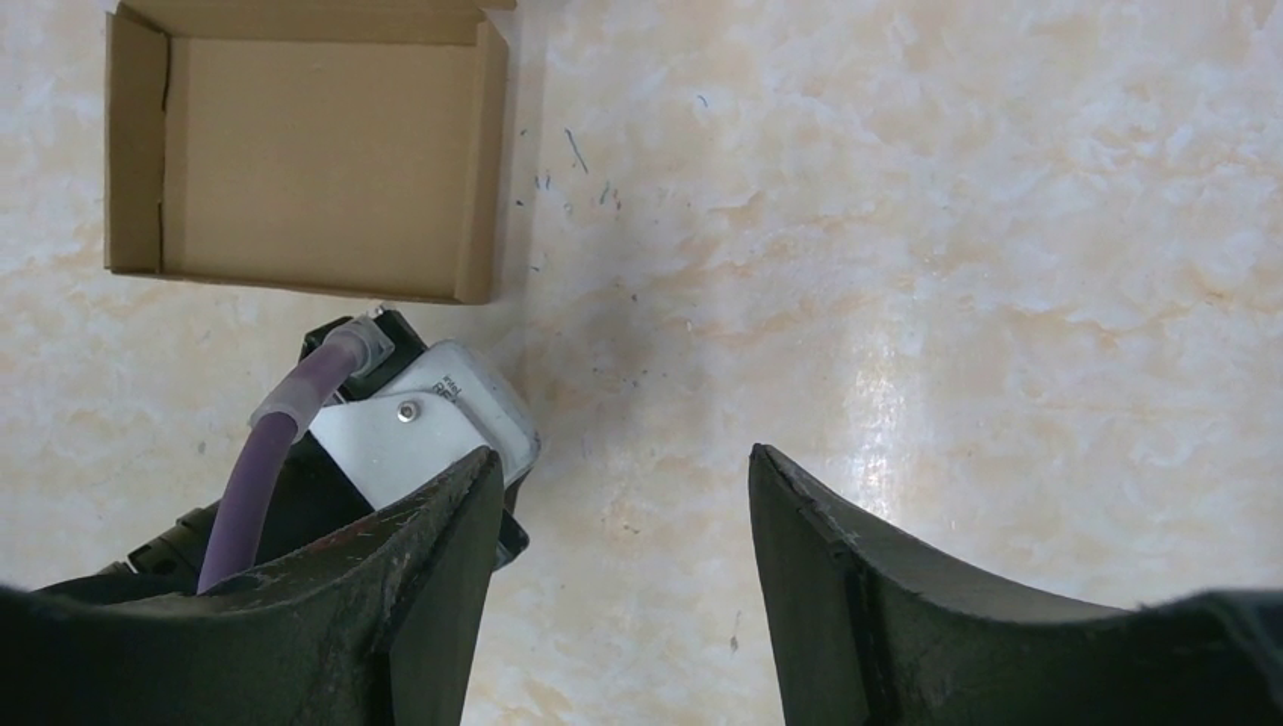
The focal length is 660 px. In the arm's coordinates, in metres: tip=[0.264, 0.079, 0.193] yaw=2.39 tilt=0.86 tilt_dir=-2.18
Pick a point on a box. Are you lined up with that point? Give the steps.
Box: pixel (304, 112)
Going straight down, the gripper lands at: (690, 402)
Error right in the picture ~ -0.206 m
Error up in the picture ~ 0.153 m
Picture right, in the arm's axes = (cos(yaw), sin(yaw)) = (cos(2.39), sin(2.39)) = (-0.731, 0.683)
Picture up, in the arm's axes = (-sin(yaw), cos(yaw)) = (-0.683, -0.731)
Move = error right * picture right + error up * picture up = -0.206 * (-0.731, 0.683) + 0.153 * (-0.683, -0.731) = (0.046, -0.253) m
New position = tip + move = (0.264, 0.079) + (0.046, -0.253) = (0.310, -0.174) m
Distance to move = sqrt(0.046**2 + (-0.253)**2) = 0.257 m
Lined up (within 0.02 m)? 0.257 >= 0.02, so no
